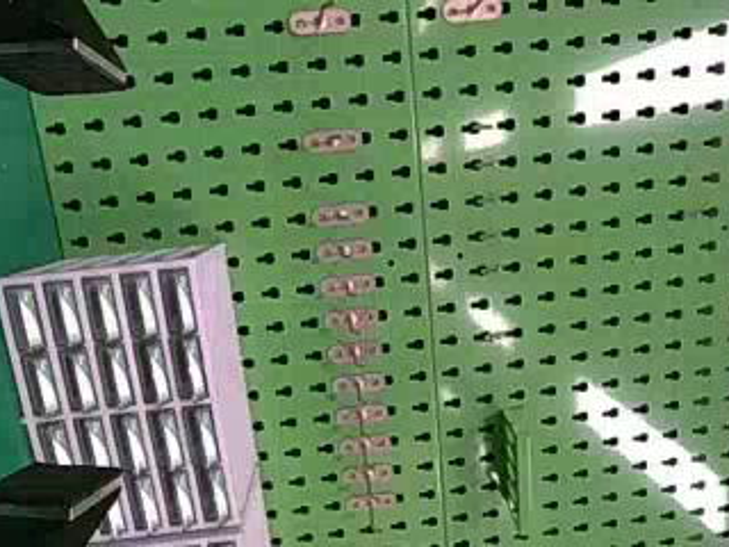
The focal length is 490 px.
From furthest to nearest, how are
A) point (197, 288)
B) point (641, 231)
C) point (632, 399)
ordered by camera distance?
point (632, 399), point (641, 231), point (197, 288)

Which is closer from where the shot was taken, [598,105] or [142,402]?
[142,402]

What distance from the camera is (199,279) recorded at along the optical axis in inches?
21.39

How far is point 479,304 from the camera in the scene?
2.416 ft

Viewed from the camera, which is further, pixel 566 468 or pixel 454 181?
pixel 566 468

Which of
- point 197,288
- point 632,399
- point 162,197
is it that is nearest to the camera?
point 197,288

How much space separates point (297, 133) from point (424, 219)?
209 mm

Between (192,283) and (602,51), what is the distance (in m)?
0.608

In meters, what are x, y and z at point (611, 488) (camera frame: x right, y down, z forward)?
(0.399, 0.347, 0.786)

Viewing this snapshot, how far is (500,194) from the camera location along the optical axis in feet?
2.248

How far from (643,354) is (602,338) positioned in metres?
0.074

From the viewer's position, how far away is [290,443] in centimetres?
73.7

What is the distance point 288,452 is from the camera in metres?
0.754

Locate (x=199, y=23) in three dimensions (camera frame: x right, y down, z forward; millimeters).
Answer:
(-211, -318, 624)

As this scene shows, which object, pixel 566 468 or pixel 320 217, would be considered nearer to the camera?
pixel 320 217

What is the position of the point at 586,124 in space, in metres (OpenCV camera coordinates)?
(0.306, -0.206, 0.677)

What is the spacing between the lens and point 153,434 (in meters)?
0.562

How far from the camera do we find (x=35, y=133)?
631 millimetres

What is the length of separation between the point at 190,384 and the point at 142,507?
0.167 m

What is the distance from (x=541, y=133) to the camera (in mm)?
675

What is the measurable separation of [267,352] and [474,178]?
38.2 centimetres

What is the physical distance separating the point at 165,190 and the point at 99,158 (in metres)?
0.093

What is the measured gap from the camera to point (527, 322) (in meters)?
0.725
